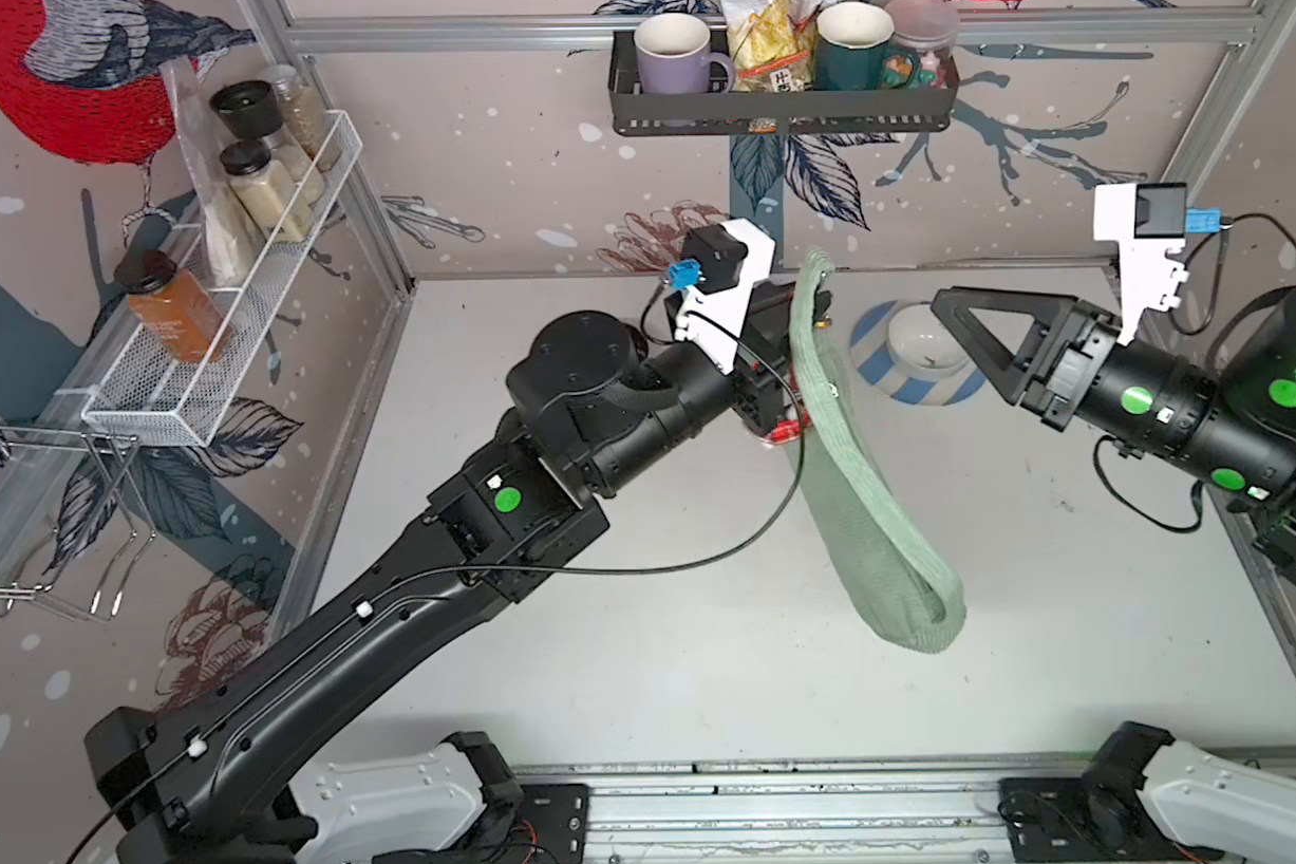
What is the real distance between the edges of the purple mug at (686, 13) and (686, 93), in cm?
9.0
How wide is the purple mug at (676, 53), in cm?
8.8
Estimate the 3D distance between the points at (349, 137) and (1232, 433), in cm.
93.0
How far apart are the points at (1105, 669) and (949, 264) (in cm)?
65.6
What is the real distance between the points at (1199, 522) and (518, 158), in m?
0.969
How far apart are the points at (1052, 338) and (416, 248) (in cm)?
106.1
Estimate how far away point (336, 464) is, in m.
1.075
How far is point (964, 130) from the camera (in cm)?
111.9
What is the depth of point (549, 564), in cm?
45.1
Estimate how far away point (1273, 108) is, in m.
0.993
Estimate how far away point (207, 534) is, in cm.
83.6
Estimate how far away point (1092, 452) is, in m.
0.468
